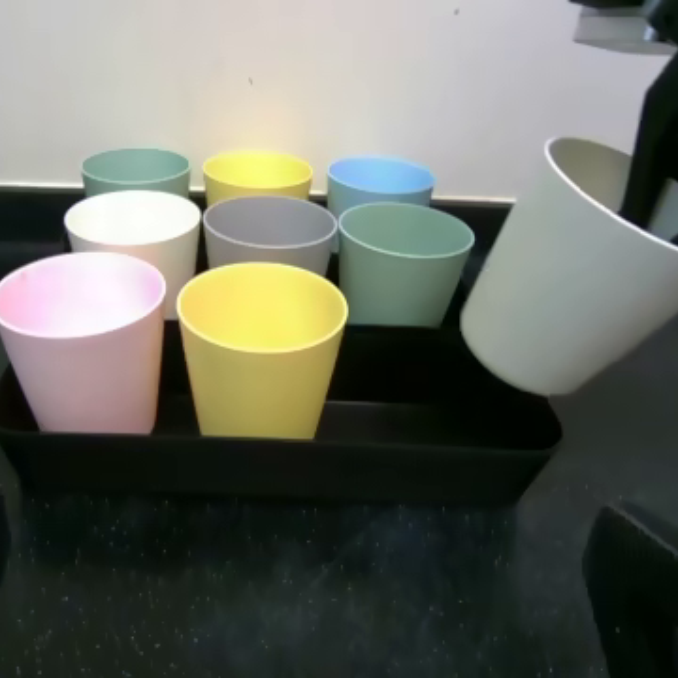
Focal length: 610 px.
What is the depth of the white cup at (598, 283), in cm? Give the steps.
Real size ≈ 6.4 cm
Endpoints: (500, 233), (668, 319)
Apparent size = √((668 − 500)² + (319 − 233)²) = 189 px
Distance from the camera = focal length × real size / apparent size = 610 × 6.4 / 189 = 20.7 cm
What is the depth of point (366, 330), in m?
0.33
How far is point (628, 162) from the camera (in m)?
0.24
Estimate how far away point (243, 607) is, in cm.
24.3
